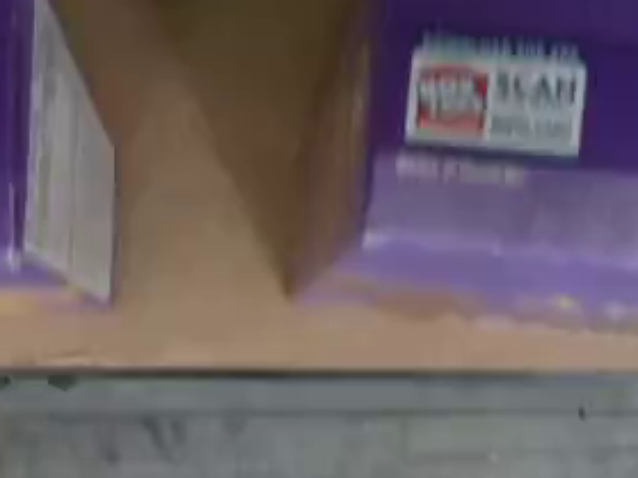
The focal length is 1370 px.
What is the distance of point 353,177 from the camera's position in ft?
0.711

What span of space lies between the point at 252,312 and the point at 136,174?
0.052 meters

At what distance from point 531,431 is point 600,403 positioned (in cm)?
2.5

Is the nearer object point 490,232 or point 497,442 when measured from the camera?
point 490,232

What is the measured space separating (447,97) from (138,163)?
209 millimetres

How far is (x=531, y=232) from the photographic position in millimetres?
199

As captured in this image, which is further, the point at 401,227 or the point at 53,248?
the point at 53,248

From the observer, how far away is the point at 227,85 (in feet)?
1.308

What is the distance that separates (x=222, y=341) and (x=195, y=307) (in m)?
0.013

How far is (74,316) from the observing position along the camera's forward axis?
390 mm

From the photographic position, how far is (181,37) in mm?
398

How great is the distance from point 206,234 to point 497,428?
0.134 meters

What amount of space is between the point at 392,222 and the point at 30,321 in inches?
8.38

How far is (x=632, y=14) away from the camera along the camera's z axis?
20.2 cm

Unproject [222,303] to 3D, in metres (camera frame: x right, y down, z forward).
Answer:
(-0.028, 0.018, 0.395)

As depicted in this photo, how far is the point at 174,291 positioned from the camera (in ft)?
1.293

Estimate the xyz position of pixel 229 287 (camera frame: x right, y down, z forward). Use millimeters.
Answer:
(-26, 14, 396)

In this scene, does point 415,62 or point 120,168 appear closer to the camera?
point 415,62

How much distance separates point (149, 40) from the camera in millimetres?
397

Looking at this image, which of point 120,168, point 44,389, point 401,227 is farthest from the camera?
point 44,389

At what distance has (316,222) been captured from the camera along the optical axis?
12.00 inches

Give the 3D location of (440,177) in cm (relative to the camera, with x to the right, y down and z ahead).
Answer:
(1.7, -0.9, 19.8)

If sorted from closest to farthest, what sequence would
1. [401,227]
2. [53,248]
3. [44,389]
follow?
[401,227] → [53,248] → [44,389]
